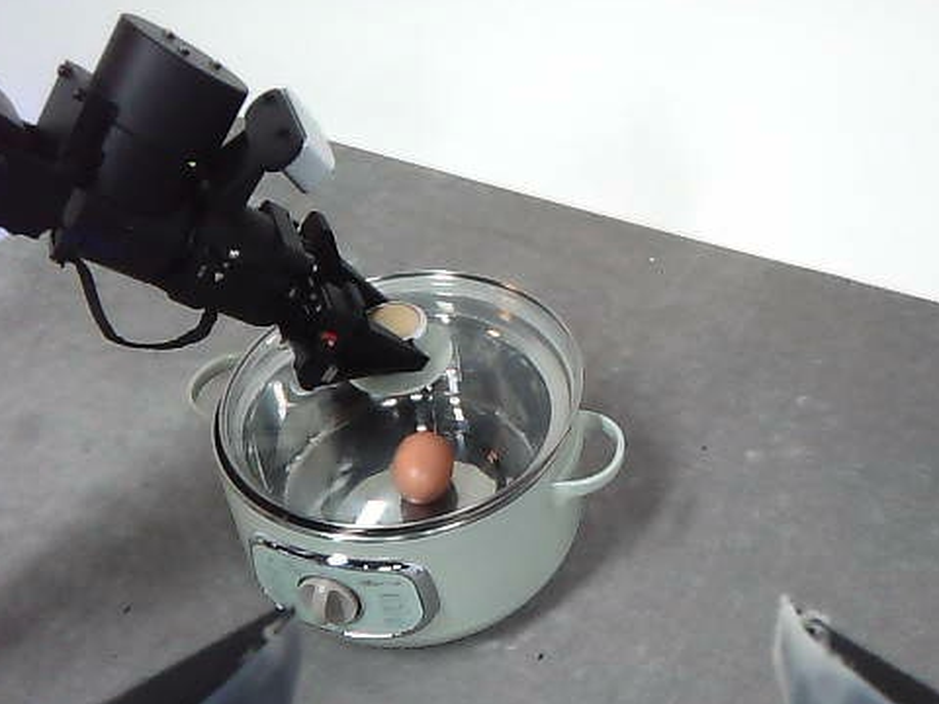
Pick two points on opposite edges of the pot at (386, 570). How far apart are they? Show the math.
Physical span ≈ 23.9 cm
Edges: (243, 545), (582, 379)
Span in pixels = √((582 − 243)² + (545 − 379)²) = 377 px
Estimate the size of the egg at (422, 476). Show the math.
Physical span ≈ 4.9 cm
Edges: (422, 433), (422, 503)
Span in pixels = 503 − 433 = 70 px
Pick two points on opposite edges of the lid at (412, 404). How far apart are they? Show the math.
Physical span ≈ 23.4 cm
Edges: (243, 488), (566, 329)
Span in pixels = √((566 − 243)² + (488 − 329)²) = 360 px
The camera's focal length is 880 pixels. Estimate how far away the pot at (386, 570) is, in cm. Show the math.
Depth = focal length × physical span / span in pixels = 880 × 23.9 / 377 = 55.8 cm
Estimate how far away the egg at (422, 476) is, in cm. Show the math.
Depth = focal length × physical span / span in pixels = 880 × 4.9 / 70 = 61.6 cm
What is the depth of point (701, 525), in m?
0.671
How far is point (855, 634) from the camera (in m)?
0.607
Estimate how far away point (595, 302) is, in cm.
85.2
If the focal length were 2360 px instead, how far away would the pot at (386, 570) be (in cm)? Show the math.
Depth = focal length × physical span / span in pixels = 2360 × 23.9 / 377 = 149.6 cm
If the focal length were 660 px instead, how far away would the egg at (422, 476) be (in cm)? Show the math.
Depth = focal length × physical span / span in pixels = 660 × 4.9 / 70 = 46.2 cm
